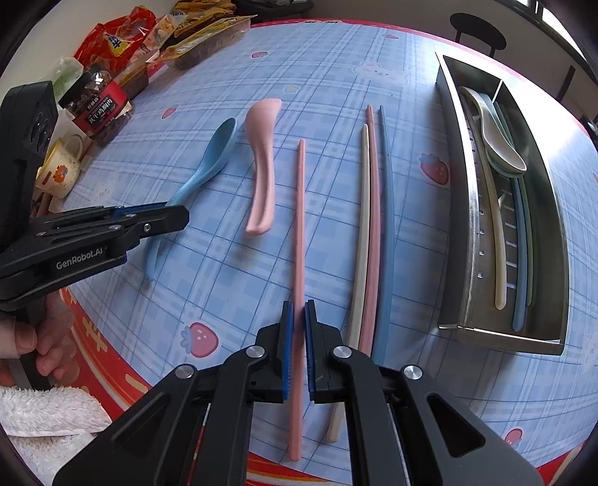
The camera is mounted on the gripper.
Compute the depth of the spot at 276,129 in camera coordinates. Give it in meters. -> The camera is 0.183 meters from the spot at 276,129.
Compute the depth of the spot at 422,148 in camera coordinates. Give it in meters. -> The camera is 0.154 meters from the spot at 422,148.
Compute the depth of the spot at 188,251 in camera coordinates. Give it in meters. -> The camera is 0.158 meters from the spot at 188,251.
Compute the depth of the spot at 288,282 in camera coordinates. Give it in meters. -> The camera is 0.138 meters from the spot at 288,282.
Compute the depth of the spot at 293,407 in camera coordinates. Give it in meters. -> The camera is 0.111 meters from the spot at 293,407.
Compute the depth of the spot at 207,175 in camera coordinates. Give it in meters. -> The camera is 0.166 meters from the spot at 207,175.
